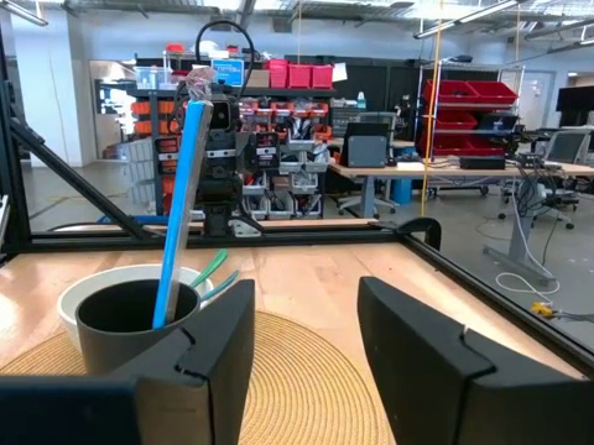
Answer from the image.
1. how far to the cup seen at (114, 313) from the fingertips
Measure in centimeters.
about 20.5 centimeters
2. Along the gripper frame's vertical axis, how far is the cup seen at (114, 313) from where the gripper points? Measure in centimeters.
down: 9.8 centimeters
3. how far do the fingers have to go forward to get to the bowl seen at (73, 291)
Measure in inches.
about 10.2 inches
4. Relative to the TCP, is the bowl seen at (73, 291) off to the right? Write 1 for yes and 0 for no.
0
